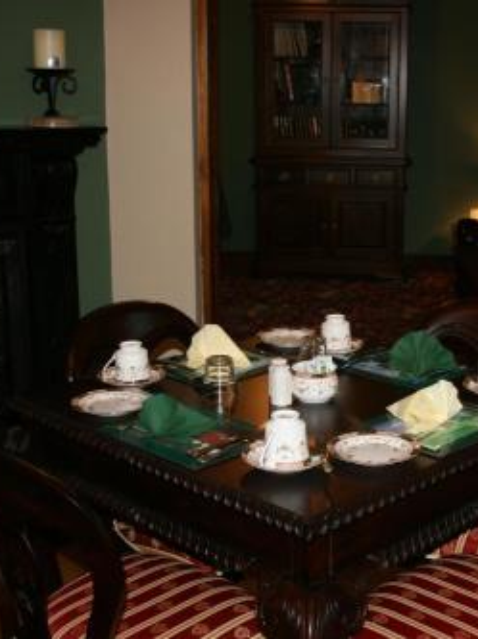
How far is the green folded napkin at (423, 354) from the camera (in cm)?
244.5
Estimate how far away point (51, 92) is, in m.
3.463
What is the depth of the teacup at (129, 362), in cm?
234.8
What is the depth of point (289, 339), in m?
2.725
